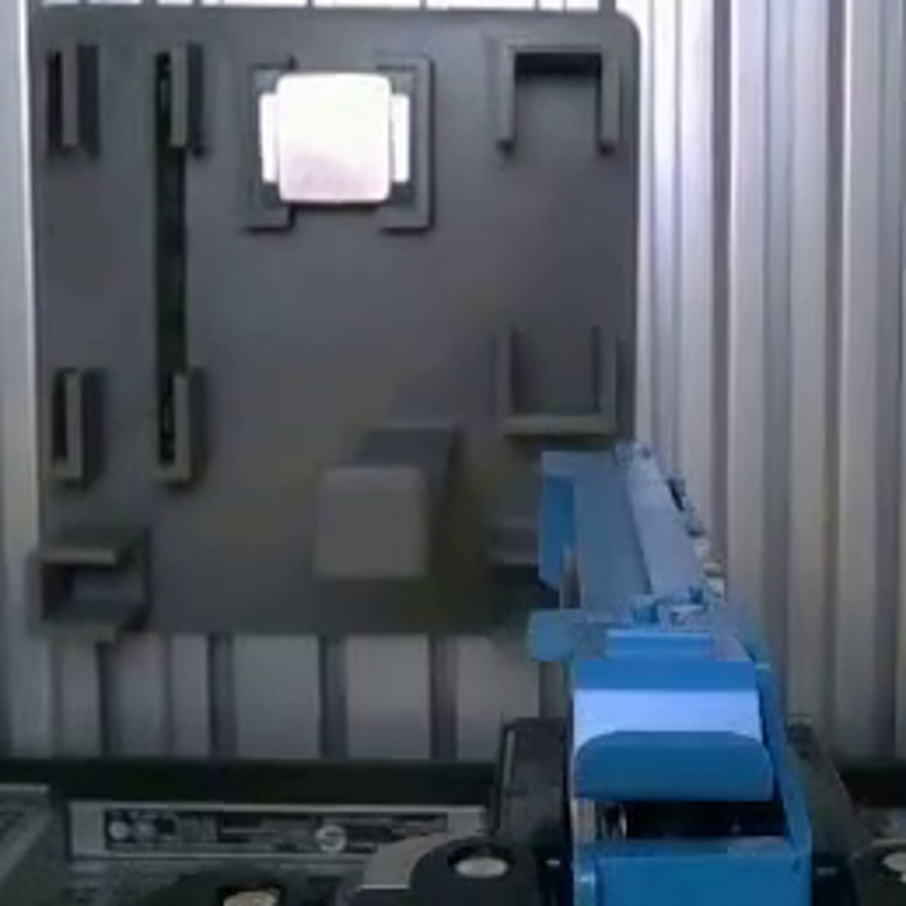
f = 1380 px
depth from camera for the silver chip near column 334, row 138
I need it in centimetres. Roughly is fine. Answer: 45 cm.
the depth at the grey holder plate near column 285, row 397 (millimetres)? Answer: 476 mm.
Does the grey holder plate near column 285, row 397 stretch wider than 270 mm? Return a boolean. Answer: False
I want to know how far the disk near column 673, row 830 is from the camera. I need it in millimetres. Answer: 119 mm.
